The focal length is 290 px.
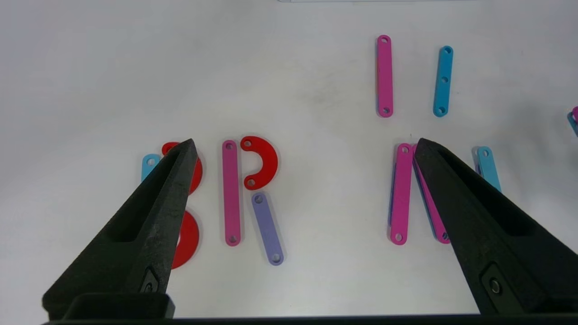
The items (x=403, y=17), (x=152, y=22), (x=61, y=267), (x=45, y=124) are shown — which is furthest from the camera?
(x=403, y=17)

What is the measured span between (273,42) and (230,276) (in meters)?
0.322

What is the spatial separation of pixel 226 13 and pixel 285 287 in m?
0.388

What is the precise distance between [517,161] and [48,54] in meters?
0.659

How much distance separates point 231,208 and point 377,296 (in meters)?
0.200

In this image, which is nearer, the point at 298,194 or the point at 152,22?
the point at 298,194

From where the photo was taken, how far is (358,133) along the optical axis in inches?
15.51

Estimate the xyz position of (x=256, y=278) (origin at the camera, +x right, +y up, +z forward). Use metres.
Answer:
(-0.034, -0.135, 0.333)

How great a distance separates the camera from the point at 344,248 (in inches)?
13.79

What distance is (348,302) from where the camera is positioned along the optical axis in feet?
1.095

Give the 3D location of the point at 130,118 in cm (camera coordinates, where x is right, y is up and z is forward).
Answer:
(-20.1, 5.3, 37.4)

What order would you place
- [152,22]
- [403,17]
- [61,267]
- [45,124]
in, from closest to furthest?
[61,267] → [45,124] → [152,22] → [403,17]

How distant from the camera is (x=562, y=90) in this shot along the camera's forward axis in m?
0.440

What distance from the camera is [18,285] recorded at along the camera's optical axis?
312mm

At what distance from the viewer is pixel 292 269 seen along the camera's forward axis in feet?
1.112

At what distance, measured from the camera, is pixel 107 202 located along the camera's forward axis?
13.51 inches

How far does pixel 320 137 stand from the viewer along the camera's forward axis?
0.388 meters

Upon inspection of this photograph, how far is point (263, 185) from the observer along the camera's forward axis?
36.2cm

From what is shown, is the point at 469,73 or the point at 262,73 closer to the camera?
the point at 262,73

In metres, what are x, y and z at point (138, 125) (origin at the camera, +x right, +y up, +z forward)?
(-0.189, 0.044, 0.373)

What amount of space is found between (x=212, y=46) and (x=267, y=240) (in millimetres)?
280

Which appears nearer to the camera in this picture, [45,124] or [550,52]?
[45,124]

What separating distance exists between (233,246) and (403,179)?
226 millimetres
